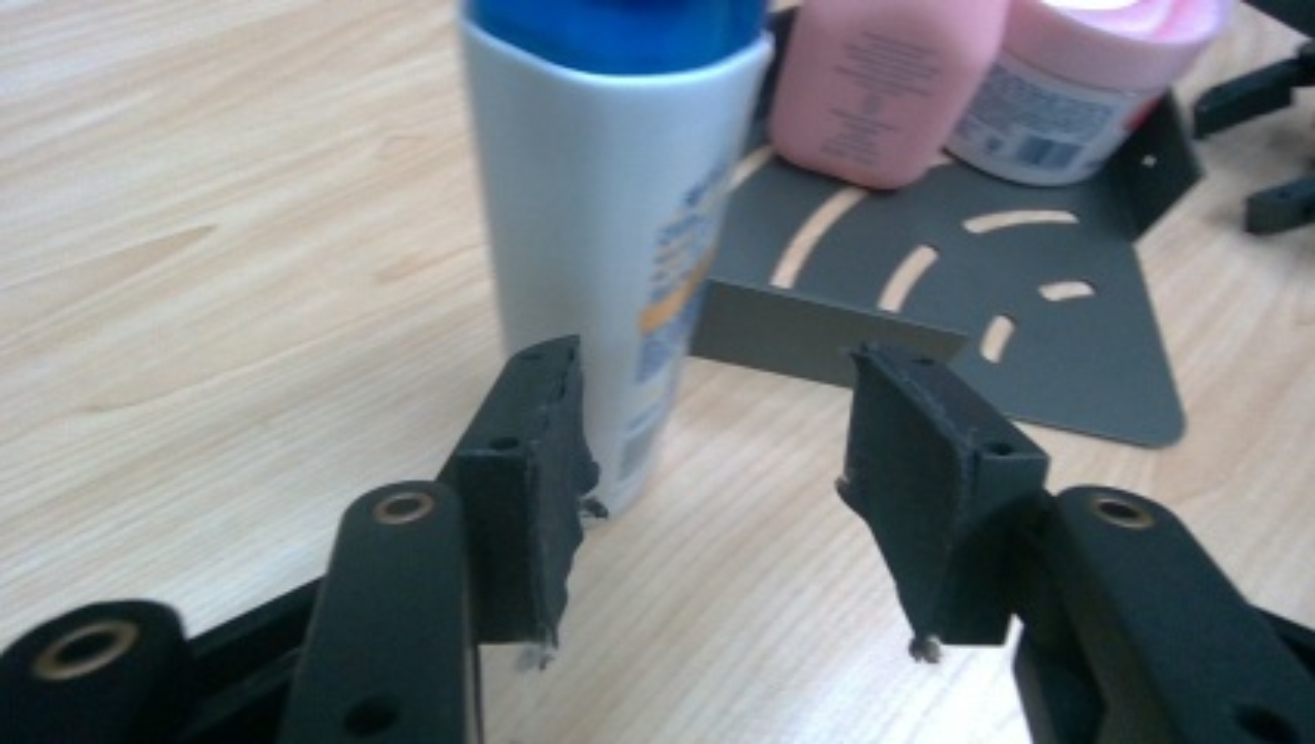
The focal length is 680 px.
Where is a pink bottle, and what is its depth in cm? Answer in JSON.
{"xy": [888, 57], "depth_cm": 23.0}
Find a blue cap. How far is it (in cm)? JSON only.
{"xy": [615, 38], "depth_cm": 7.3}
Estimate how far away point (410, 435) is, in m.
0.204
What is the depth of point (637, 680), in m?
0.176
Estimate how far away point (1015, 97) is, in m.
0.267
